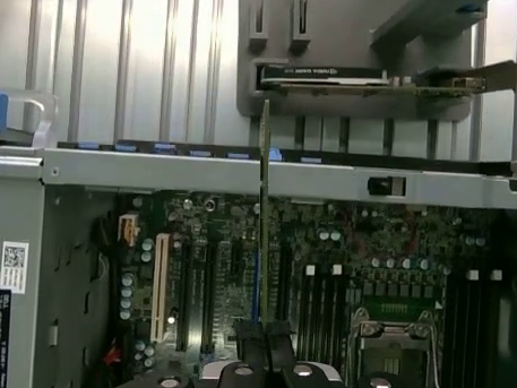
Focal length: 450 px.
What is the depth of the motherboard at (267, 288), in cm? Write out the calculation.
Physical size ≈ 29.3 cm
Edge pixels: (121, 281), (470, 299)
Apparent size = √((470 − 121)² + (299 − 281)²) = 349 px
Distance = focal length × physical size ÷ apparent size = 450 × 29.3 ÷ 349 = 37.8 cm
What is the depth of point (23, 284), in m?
0.22
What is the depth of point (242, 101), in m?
0.39
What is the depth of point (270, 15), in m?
0.39
